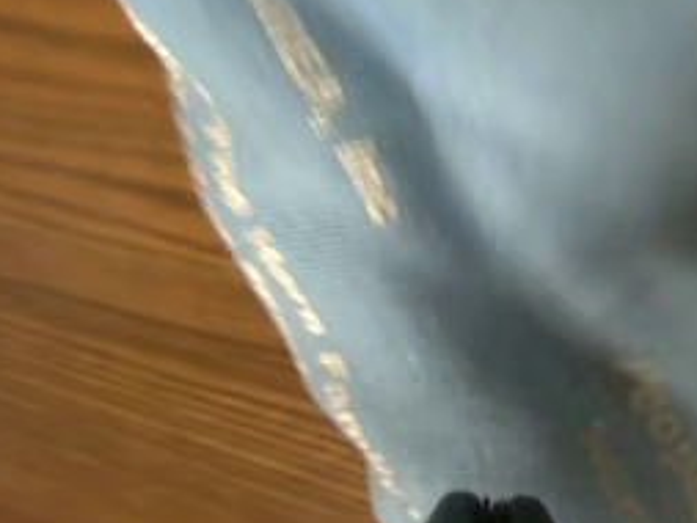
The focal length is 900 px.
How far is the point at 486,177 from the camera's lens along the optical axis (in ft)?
0.465

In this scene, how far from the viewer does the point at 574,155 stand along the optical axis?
132mm

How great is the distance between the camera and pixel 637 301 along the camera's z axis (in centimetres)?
13.7

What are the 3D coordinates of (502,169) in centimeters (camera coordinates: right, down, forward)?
(2.5, -1.5, 13.9)

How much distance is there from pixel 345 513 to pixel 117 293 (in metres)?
0.072

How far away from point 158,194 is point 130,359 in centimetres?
5.2

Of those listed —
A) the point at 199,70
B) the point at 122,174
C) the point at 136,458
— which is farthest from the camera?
the point at 136,458

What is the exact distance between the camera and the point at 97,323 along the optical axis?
0.223m

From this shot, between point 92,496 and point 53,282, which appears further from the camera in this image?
point 92,496

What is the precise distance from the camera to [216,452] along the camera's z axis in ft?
0.733

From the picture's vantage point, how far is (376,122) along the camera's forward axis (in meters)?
0.149

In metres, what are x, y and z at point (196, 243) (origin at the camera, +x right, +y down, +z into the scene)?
(-0.030, -0.004, 0.190)

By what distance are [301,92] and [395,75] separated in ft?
0.064

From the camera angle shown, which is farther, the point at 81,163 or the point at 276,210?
the point at 81,163

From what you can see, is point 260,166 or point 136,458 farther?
point 136,458

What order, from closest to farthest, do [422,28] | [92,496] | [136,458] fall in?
[422,28], [136,458], [92,496]

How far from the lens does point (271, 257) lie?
0.179 metres

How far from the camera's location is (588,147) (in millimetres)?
130

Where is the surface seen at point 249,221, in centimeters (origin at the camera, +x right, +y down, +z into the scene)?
(-1.8, -0.8, 17.8)

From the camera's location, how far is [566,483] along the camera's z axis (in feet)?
0.537

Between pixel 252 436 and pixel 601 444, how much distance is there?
0.287ft

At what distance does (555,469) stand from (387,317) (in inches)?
1.65

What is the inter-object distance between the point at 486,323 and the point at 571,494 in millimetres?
38
